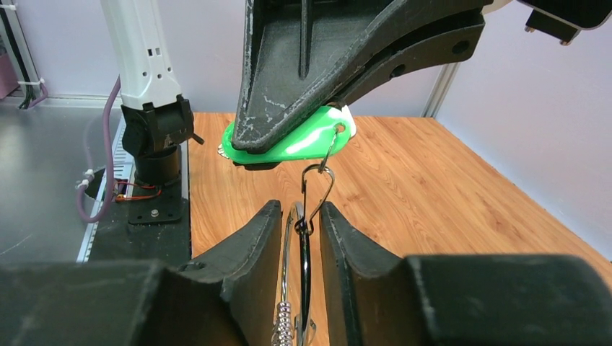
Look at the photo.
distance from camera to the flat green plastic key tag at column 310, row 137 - 4.5 inches
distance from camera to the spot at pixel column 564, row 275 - 1.3 inches
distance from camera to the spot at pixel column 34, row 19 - 22.5 inches
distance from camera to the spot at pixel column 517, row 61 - 28.4 inches
